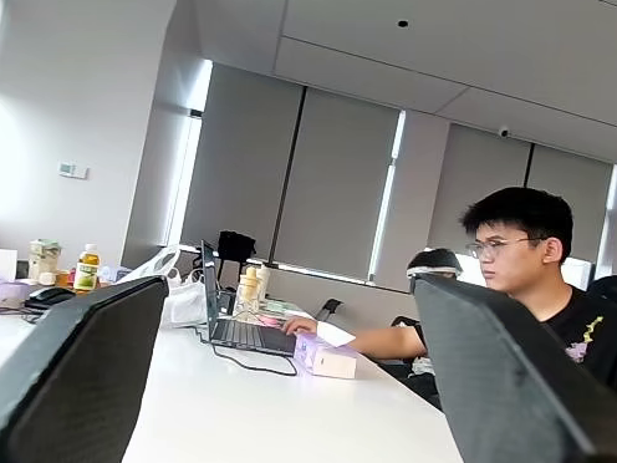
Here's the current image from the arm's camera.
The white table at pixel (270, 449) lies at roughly 39.1 cm from the camera.
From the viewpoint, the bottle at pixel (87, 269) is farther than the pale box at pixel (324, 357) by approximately 36.2 cm.
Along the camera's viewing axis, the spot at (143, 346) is 8.6 cm out.
